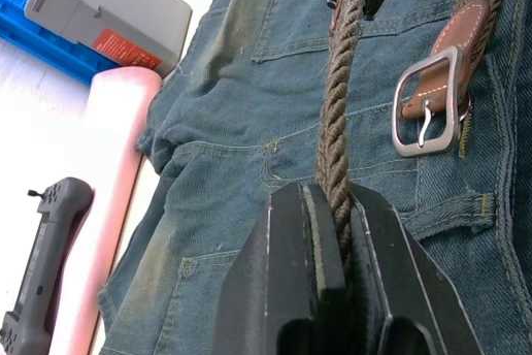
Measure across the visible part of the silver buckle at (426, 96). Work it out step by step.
True span ≈ 4.6 cm
Opposite edges: (425, 152), (427, 57)
Apparent span = sqrt((427 - 425)^2 + (152 - 57)^2) = 95 px
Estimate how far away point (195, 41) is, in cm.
46.0
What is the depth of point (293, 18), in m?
0.356
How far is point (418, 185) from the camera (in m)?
0.191
